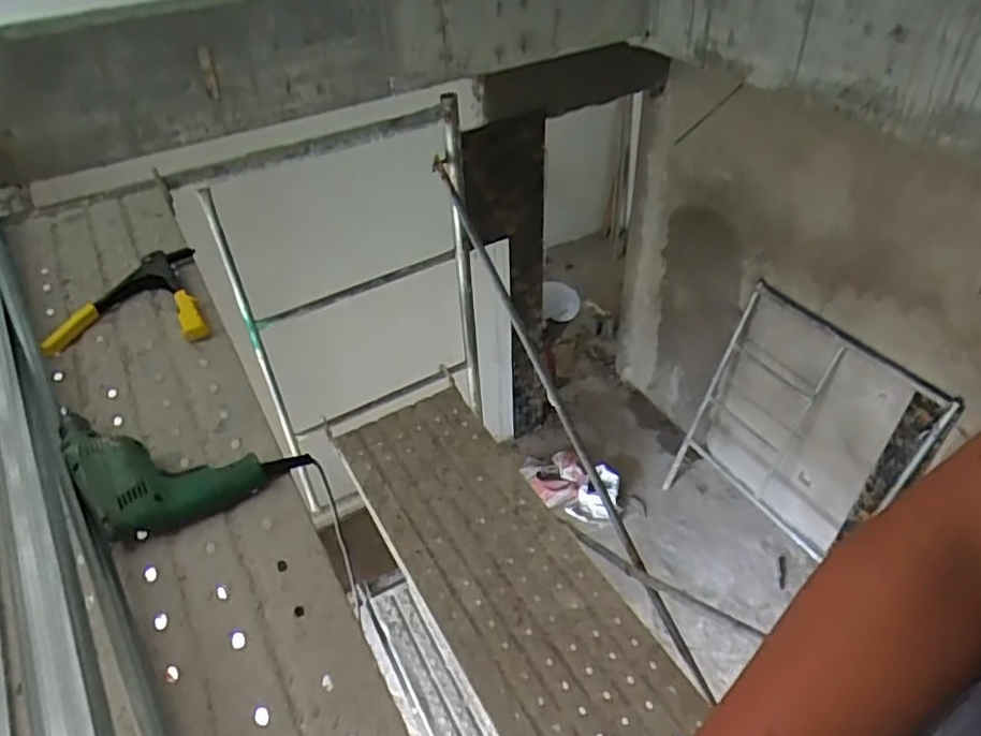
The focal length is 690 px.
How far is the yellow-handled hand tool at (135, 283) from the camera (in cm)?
107.2
